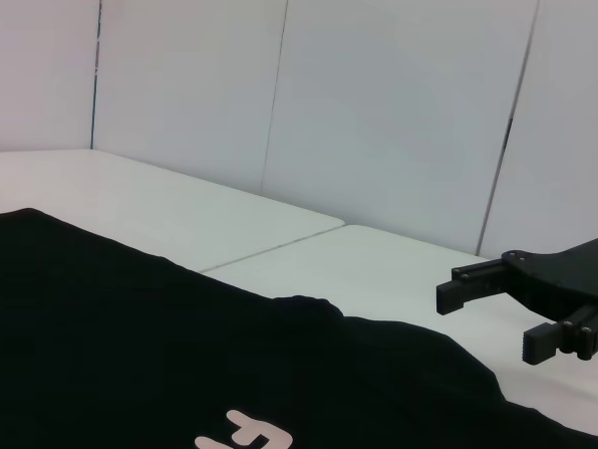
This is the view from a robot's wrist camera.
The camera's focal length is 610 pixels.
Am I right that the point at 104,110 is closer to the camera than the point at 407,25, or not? no
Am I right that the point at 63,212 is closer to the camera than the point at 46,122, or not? yes
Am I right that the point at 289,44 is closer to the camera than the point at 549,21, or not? no
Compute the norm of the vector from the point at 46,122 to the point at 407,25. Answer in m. roughly 0.633 m
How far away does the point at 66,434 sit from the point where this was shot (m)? It's about 0.340 m away.
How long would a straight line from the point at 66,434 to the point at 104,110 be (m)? Somewhere around 0.886 m.
